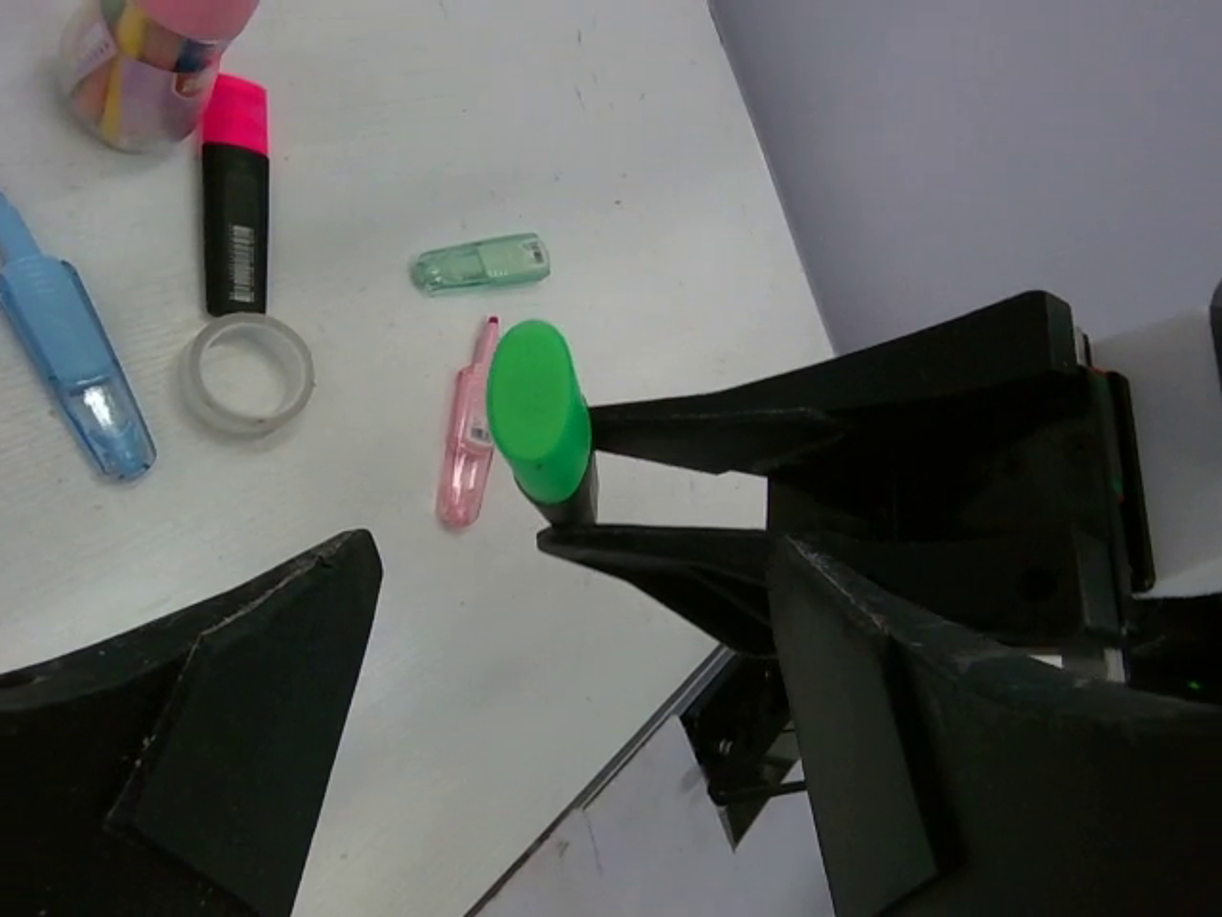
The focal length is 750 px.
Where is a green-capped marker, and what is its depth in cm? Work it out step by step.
Pixel: (537, 405)
Endpoints: (496, 440), (587, 412)
Size in the image = sqrt((587 - 496)^2 + (440 - 412)^2) = 95 px
Real size: about 1.8 cm
Depth = focal length * real size / size in the image = 750 * 1.8 / 95 = 14.2 cm
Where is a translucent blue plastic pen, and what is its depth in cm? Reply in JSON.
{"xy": [48, 306], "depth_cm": 27.1}
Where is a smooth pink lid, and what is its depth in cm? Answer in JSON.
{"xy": [235, 115], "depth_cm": 32.1}
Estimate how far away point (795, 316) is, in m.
0.631
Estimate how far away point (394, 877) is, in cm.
35.0
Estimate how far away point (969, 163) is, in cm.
57.7
